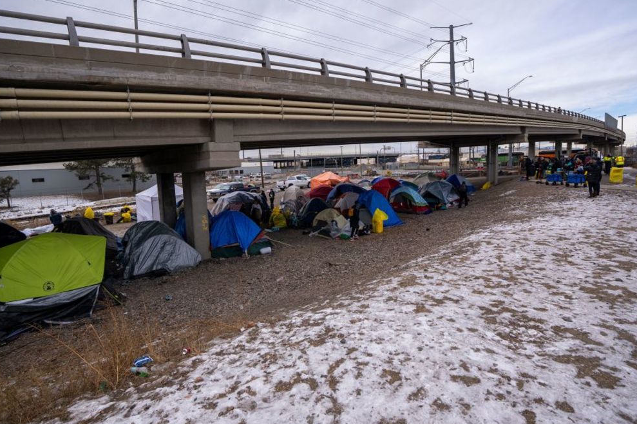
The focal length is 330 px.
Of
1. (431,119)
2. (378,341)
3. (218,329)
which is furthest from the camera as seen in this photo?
(431,119)

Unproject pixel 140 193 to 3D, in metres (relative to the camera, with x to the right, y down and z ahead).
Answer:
(-10.81, -1.11, 19.67)

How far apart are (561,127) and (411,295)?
127 feet

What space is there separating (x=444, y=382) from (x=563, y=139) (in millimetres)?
54735

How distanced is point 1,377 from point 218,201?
573 inches

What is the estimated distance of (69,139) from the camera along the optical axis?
7.36 metres

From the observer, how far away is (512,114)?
2397 centimetres

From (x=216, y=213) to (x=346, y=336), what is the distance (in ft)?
49.0

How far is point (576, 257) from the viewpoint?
24.1 ft

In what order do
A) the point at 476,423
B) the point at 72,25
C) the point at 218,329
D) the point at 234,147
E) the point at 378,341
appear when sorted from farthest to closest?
the point at 234,147, the point at 72,25, the point at 218,329, the point at 378,341, the point at 476,423

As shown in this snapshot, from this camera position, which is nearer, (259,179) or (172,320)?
(172,320)

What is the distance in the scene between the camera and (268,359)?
421cm

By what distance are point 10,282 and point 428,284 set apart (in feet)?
27.9

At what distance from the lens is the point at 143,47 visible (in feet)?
25.3

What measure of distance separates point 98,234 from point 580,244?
15189 millimetres

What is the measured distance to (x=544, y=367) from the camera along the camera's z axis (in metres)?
3.71

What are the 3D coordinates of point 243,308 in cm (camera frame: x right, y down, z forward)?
(-166, 213, 725)

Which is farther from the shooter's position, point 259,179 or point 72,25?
point 259,179

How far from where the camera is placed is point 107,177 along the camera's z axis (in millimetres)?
41386

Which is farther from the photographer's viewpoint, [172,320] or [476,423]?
[172,320]

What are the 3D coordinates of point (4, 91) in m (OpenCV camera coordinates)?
(-6.03, -2.32, 6.17)

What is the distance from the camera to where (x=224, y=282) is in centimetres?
916

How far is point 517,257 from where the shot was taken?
771 centimetres
